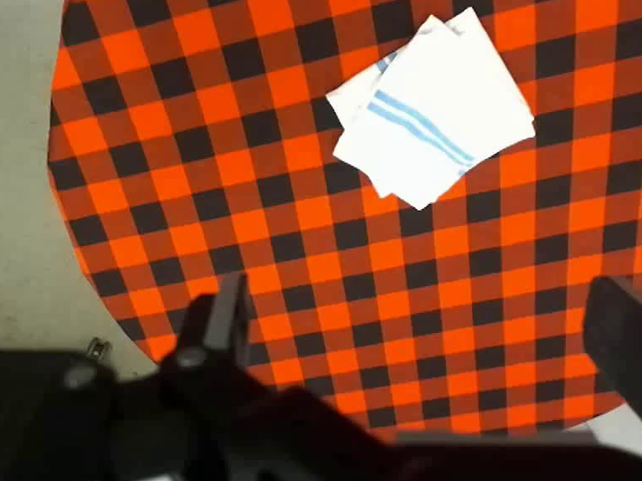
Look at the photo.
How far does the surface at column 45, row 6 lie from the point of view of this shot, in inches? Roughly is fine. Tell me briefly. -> The depth of the surface at column 45, row 6 is 50 in.
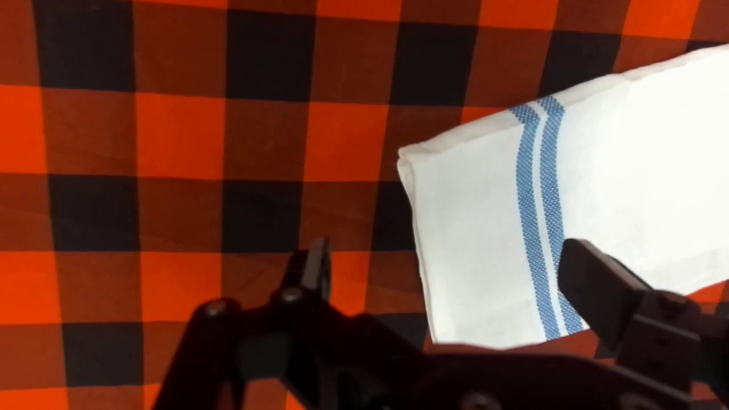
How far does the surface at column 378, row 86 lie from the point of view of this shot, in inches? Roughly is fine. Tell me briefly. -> The depth of the surface at column 378, row 86 is 8 in.
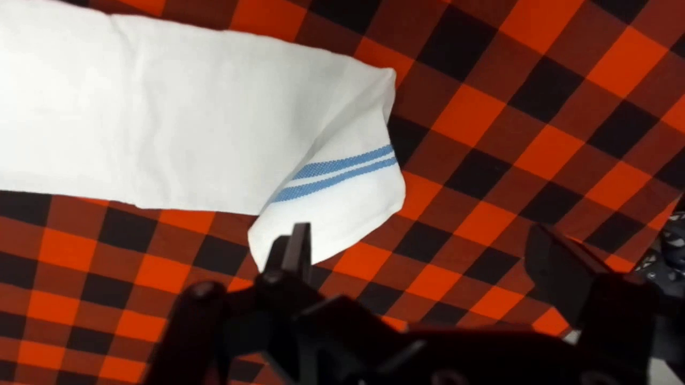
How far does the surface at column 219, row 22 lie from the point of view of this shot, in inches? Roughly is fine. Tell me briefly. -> The depth of the surface at column 219, row 22 is 10 in.
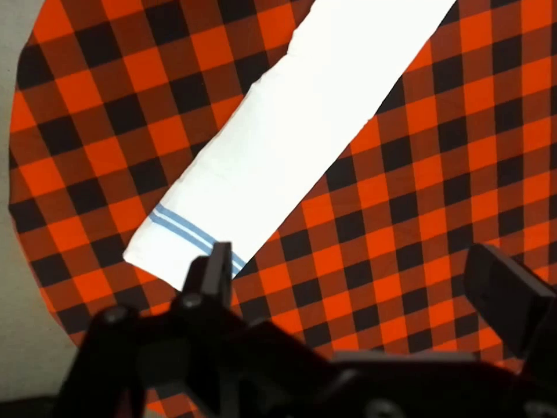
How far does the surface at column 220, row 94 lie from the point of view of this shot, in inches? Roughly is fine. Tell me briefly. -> The depth of the surface at column 220, row 94 is 20 in.
